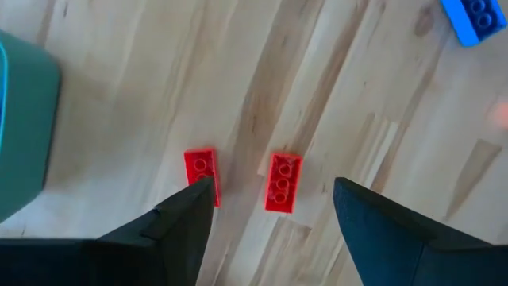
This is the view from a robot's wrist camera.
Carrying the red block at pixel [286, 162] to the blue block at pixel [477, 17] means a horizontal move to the right in the frame.
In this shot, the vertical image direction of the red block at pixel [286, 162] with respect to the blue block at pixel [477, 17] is down.
